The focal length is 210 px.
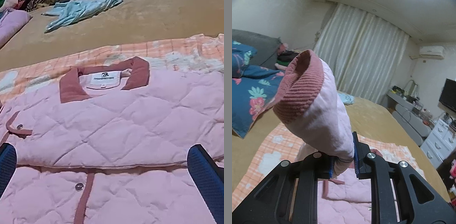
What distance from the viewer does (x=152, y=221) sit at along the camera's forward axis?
10.08 inches

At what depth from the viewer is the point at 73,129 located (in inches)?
14.54

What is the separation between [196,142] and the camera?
0.315 m

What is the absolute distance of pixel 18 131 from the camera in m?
0.417

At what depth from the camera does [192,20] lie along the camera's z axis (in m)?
0.782

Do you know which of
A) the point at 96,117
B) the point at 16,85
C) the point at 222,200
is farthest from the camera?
the point at 16,85

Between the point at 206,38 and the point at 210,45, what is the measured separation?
4.1 centimetres

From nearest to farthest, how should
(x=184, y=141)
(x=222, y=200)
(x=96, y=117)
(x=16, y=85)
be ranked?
(x=222, y=200) < (x=184, y=141) < (x=96, y=117) < (x=16, y=85)

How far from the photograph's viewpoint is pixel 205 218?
23.7 centimetres

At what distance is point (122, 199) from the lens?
0.293m

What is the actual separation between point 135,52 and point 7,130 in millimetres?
434

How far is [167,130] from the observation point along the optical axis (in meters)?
0.342

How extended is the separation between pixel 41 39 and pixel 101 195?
92.1 centimetres

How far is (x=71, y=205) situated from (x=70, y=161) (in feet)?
0.252

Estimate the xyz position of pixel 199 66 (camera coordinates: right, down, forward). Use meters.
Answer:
(0.232, -0.112, 0.512)

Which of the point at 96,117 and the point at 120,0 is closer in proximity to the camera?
the point at 96,117

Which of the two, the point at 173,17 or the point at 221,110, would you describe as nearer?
the point at 221,110

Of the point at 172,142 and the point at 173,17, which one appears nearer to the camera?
the point at 172,142

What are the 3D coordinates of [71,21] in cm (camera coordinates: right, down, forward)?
(-21.9, -48.5, 105.3)

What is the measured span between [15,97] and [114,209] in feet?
1.588

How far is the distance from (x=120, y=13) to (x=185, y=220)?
102.5cm

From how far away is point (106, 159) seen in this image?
33.0 cm

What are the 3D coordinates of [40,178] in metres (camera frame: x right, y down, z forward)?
(-0.124, 0.121, 0.348)
